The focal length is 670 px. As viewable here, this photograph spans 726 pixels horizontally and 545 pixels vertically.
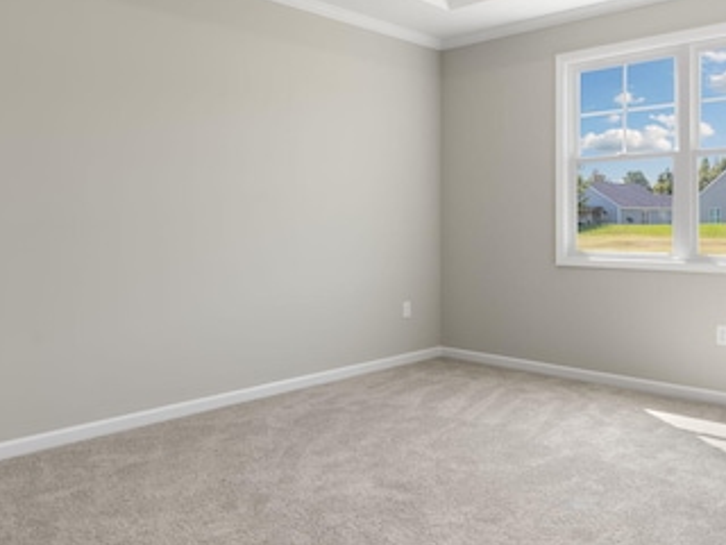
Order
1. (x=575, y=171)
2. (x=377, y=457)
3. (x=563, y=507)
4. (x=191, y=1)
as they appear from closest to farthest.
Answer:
(x=563, y=507), (x=377, y=457), (x=191, y=1), (x=575, y=171)

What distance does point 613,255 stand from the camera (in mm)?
4614

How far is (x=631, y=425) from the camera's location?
145 inches

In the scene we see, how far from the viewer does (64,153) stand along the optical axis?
11.7ft

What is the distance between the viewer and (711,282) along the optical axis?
4.04 meters

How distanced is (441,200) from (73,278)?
291 cm

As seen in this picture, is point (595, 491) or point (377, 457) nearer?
point (595, 491)

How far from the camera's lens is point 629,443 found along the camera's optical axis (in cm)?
339

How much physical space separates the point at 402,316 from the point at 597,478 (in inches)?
99.2

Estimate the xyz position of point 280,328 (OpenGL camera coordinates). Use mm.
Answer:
(-514, -347, -4536)

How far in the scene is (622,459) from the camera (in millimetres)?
3176

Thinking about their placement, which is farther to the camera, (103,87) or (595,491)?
(103,87)

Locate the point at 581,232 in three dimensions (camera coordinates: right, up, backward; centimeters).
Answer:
(162, 30, -481)

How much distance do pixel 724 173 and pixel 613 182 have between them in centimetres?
77

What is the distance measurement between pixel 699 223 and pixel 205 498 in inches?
131

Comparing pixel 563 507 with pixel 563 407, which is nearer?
pixel 563 507

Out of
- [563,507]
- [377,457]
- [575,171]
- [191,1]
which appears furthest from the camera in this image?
[575,171]

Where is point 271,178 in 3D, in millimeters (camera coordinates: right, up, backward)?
(-573, 622, -4425)

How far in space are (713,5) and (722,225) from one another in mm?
1385

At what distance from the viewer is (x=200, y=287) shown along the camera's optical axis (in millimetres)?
4142

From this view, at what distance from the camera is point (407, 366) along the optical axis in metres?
5.26

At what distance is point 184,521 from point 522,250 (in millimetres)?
3159

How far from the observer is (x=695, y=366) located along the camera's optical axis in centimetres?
414
